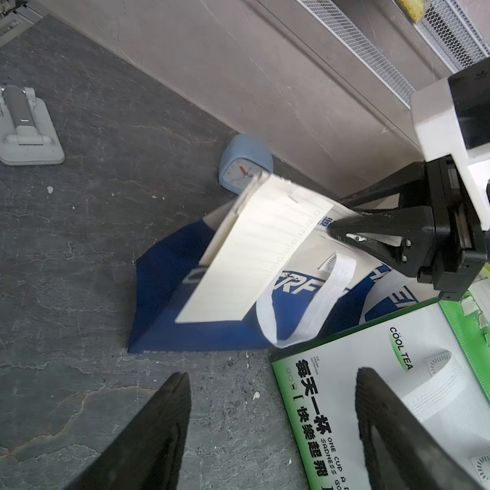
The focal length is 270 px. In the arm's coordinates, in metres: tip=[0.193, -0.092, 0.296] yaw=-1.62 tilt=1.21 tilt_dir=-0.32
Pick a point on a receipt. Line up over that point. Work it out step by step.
Receipt: at (259, 255)
Going straight down, the gripper lands at: (109, 435)
Error right in the image ≈ 0.035 m
Error up in the image ≈ 0.102 m
Image right, in the arm's axes = (cos(yaw), sin(yaw)) = (cos(-1.62), sin(-1.62)) = (-0.049, -0.999)
Image up, in the arm's axes = (-sin(yaw), cos(yaw)) = (0.999, -0.049)
Move = error right × image right + error up × image up = 0.035 × (-0.049, -0.999) + 0.102 × (0.999, -0.049) = (0.100, -0.040) m
New position = tip + move = (0.193, -0.092) + (0.100, -0.040) = (0.293, -0.132) m
Length of the move = √(0.100² + (-0.040)²) = 0.108 m
Lined up before the move (within 0.02 m)? 0.108 ≥ 0.02, so no
